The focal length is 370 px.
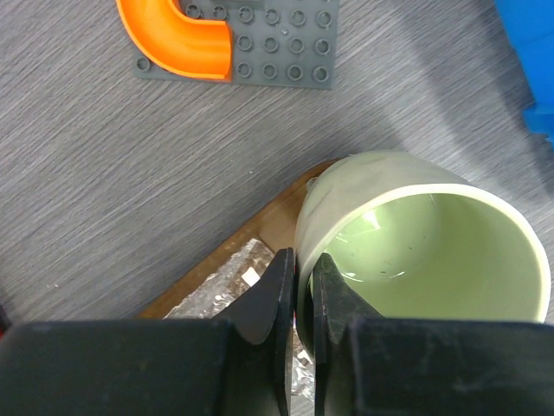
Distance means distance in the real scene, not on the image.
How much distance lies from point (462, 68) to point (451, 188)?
157 millimetres

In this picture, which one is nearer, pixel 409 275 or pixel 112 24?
pixel 409 275

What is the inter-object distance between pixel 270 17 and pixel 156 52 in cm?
7.0

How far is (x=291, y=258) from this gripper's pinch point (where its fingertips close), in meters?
0.023

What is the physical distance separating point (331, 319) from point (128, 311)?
257 millimetres

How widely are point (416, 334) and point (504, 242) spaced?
0.413 feet

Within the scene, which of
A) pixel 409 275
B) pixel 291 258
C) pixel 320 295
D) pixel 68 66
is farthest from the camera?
pixel 68 66

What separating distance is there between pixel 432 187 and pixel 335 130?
14.2 centimetres

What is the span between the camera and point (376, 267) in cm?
21.4

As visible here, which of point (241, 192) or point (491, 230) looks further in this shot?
point (241, 192)

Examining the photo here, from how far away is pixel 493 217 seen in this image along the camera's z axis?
5.08 inches

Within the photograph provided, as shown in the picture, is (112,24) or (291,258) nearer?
(291,258)

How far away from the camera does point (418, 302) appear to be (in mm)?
184

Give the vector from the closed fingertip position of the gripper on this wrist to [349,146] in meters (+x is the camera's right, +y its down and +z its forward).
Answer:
(0.039, -0.060, 0.097)

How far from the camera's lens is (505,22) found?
0.213m

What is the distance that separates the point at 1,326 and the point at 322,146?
28.5cm

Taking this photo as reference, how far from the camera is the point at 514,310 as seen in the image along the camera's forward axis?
0.132 meters

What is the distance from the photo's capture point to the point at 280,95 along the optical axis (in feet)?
0.803

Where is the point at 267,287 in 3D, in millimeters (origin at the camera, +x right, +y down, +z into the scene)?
(-2, 21, 99)

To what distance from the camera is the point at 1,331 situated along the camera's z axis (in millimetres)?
297

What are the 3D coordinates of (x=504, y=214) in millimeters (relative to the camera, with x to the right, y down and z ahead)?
(73, 2, 114)

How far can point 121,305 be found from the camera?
0.293 meters

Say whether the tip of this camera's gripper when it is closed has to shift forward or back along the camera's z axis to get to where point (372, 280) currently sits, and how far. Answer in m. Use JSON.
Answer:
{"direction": "forward", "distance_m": 0.066}

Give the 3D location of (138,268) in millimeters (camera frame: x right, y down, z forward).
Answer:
(-101, 44, 284)

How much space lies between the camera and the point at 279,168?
0.255 metres

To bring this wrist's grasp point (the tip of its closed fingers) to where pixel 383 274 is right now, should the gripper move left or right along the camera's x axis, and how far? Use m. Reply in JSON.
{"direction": "right", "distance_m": 0.053}

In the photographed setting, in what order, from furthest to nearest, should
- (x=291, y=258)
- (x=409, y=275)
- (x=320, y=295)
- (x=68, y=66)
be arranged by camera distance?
1. (x=68, y=66)
2. (x=409, y=275)
3. (x=291, y=258)
4. (x=320, y=295)
